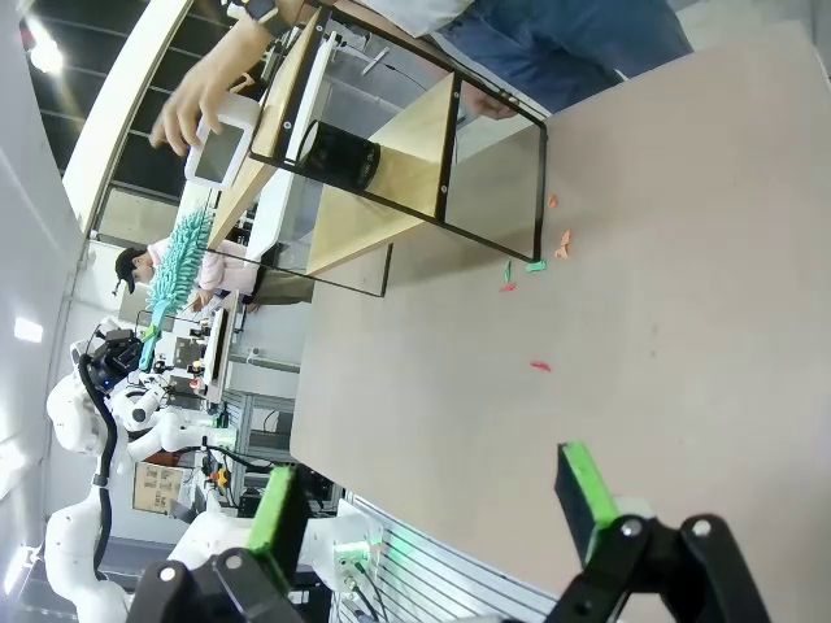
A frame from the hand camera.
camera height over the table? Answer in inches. 16.0
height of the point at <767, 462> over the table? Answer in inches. 0.0
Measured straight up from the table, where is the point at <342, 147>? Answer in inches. 8.5
